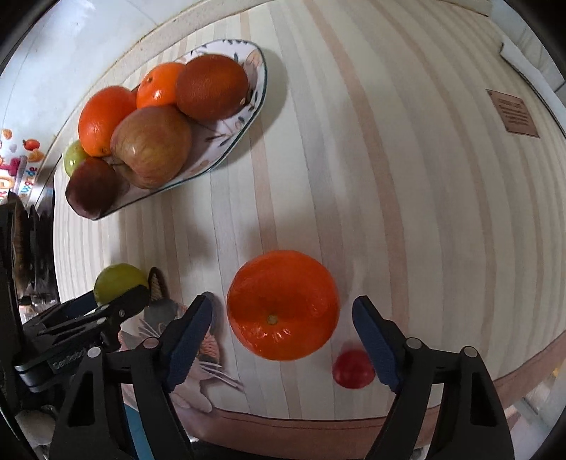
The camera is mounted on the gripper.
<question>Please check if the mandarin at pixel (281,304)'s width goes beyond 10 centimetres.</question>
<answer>No</answer>
